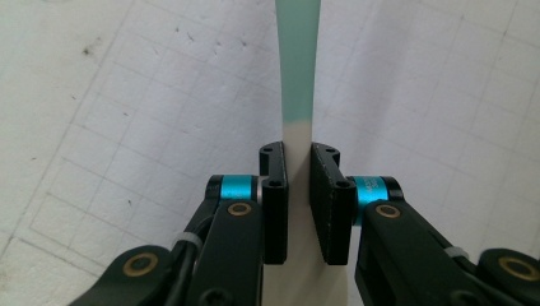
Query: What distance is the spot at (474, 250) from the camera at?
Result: 13.7 centimetres
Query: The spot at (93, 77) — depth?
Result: 15.4 centimetres
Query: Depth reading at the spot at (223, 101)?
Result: 15.0 centimetres
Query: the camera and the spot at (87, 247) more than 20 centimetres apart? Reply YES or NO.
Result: NO
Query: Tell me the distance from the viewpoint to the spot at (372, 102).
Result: 14.7 centimetres
